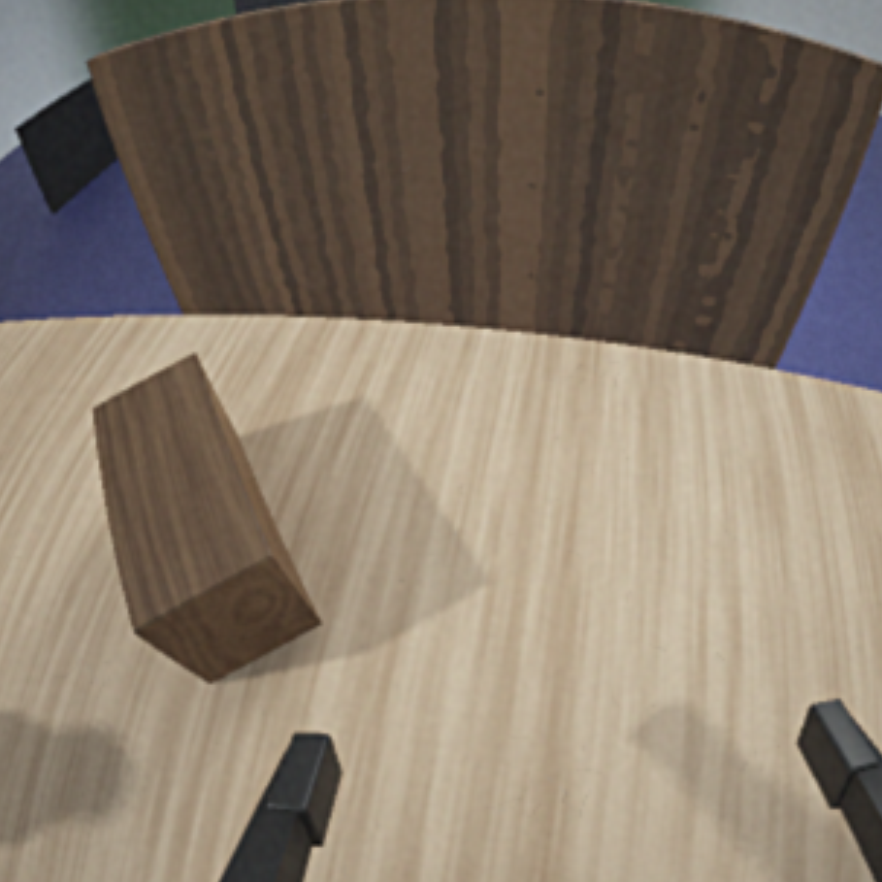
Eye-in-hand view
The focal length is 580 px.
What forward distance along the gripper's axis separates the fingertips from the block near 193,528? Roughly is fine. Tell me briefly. 6 cm in the pointing direction.
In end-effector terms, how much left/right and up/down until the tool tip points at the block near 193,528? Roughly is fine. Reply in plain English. Needs 10 cm to the left and 2 cm up to point at the block near 193,528.
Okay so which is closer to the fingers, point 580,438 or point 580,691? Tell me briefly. Point 580,691 is the nearer one.
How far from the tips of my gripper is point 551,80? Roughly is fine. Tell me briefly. I'd put it at 42 cm.
